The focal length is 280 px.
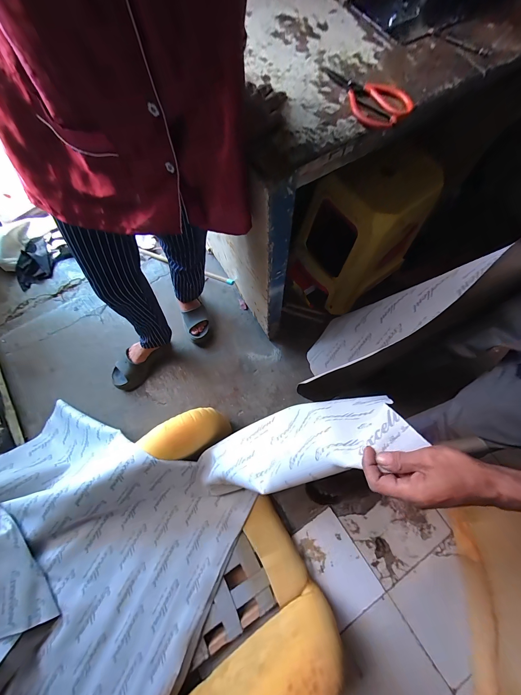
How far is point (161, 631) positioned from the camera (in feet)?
2.45

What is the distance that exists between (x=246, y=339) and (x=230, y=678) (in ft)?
3.16

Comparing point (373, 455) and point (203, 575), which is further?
point (203, 575)

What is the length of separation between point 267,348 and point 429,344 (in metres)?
0.61

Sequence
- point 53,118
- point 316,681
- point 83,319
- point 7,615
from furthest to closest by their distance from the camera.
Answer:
point 83,319 → point 7,615 → point 316,681 → point 53,118

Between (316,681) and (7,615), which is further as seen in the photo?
(7,615)

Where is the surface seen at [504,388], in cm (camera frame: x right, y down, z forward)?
(48.1, 8.1, 54.3)

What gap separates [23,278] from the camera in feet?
4.24

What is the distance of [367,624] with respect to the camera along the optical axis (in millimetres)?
845

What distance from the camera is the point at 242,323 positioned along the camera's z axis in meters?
1.13

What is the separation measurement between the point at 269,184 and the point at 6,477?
41.79 inches

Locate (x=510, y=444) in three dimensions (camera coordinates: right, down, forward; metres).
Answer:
(0.481, 0.187, 0.530)

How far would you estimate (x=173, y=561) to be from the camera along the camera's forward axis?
81.1 cm

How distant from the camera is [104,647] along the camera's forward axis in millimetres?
713

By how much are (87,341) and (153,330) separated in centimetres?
41.8

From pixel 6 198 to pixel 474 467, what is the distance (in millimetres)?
2027

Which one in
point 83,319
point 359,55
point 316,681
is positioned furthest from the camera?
point 83,319

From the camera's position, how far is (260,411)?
1033 millimetres

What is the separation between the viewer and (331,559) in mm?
891

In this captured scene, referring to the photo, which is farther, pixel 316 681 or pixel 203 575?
pixel 203 575

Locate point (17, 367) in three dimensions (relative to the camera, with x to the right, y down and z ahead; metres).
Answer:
(-0.924, 0.074, 1.046)

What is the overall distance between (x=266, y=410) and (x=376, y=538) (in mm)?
551

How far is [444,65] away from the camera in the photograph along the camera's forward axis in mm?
517
